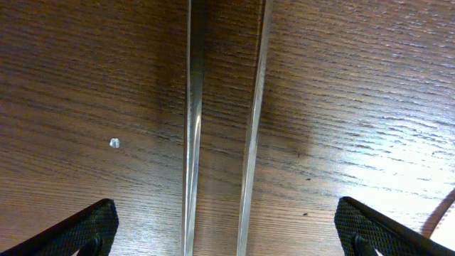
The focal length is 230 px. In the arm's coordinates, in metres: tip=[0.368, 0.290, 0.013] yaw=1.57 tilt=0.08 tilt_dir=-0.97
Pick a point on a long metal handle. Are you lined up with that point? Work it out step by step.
Long metal handle: at (259, 75)
Going straight down, the gripper lands at: (229, 175)
Gap right in the image ≈ 0.012 m
Gap up in the image ≈ 0.051 m
Image right, in the arm's axes = (cos(yaw), sin(yaw)) = (cos(1.57), sin(1.57)) = (0.001, 1.000)
Image up, in the arm's axes = (-sin(yaw), cos(yaw)) = (-1.000, 0.001)
Move = gap right * image right + gap up * image up = 0.012 * (0.001, 1.000) + 0.051 * (-1.000, 0.001) = (-0.051, 0.012) m
Target = tip + move = (0.368, 0.290) + (-0.051, 0.012) = (0.317, 0.302) m
Length of the move = sqrt((-0.051)^2 + 0.012^2) = 0.052 m
Lined up (within 0.02 m)? 0.052 >= 0.02, so no
